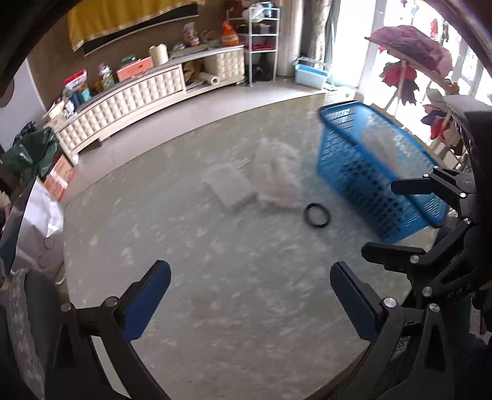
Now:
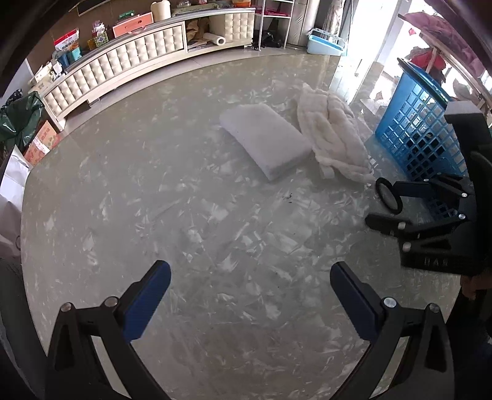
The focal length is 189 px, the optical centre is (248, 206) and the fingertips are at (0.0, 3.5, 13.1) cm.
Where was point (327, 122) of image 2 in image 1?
[269, 170]
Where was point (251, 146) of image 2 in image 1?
[219, 192]
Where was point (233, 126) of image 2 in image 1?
[209, 182]
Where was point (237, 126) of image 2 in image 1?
[211, 181]
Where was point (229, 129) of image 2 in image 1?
[207, 183]
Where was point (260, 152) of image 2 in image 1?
[224, 196]
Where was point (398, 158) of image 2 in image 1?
[334, 185]
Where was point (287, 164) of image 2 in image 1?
[240, 202]
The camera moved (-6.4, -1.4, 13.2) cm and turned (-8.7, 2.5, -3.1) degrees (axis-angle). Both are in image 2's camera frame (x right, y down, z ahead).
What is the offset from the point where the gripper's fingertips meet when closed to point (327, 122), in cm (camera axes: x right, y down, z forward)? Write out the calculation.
Match in image 1: (269, 170)
Lens distortion: too large to triangulate
Estimated depth ≈ 19.3 cm
Right of the camera ≈ 9.3 cm
Down from the camera ≈ -10.0 cm
Offset = (right, down, depth) - fingertips = (9.3, -10.0, 19.3) - (0.0, 3.5, 13.1) = (9.3, -13.5, 6.2) cm
Would closing now pinch that exact spot? no
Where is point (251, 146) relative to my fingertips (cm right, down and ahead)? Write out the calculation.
Match in image 1: (219, 192)
Lens distortion: small
With the camera's turn undone = (219, 192) rotated by (8.7, -2.5, 3.1) degrees = (211, 161)
Disparity in x = 211 - 251 = -40 px
Pixels from centre = 211 - 248 = -37 px
Depth = (focal length × move right - pixels from centre × move ahead) / disparity = (189 × (-6.4) - (-37) × 13.2) / (-40) = (-1209.6 - (-488.4)) / (-40) = -721.2 / (-40) = 18.0 cm
Right of the camera ≈ 0.3 cm
Down from the camera ≈ -6.0 cm
Offset = (right, down, depth) - fingertips = (0.3, -6.0, 18.0) - (0.0, 3.5, 13.1) = (0.3, -9.5, 4.9) cm
Would closing now pinch that exact spot? no
